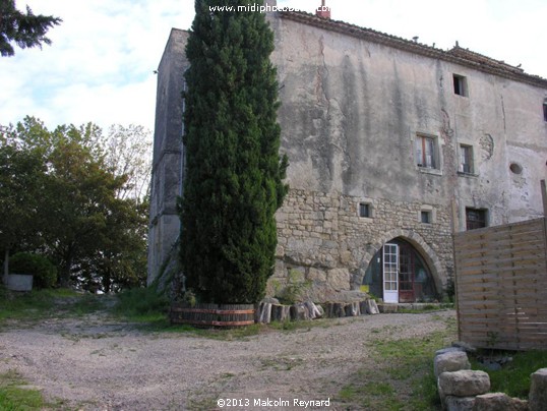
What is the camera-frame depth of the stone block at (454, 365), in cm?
510.5
